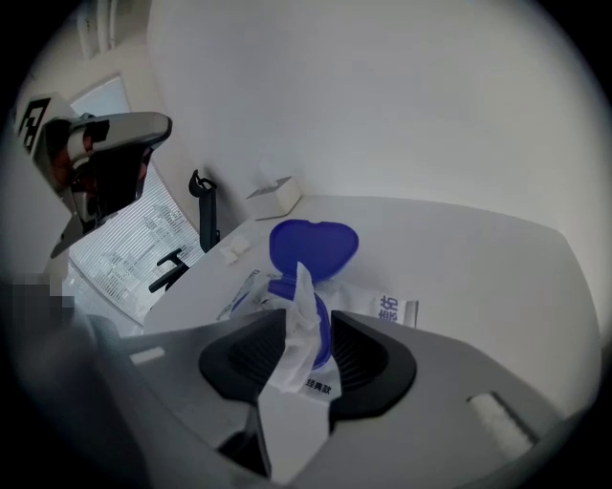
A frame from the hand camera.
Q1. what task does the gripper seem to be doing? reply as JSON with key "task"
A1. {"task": "pulling a wipe out of a packet"}

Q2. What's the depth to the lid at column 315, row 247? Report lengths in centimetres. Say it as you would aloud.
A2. Sixteen centimetres.

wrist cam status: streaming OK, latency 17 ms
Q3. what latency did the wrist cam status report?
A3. The reported latency is 17 ms.

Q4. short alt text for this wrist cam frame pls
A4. Gripper over an open packet on a white table

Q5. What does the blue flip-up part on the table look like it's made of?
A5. It looks like it's made of plastic.

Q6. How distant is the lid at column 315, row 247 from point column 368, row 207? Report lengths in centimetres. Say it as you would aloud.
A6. Eighteen centimetres.

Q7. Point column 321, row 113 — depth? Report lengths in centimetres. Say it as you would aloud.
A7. Twenty-three centimetres.

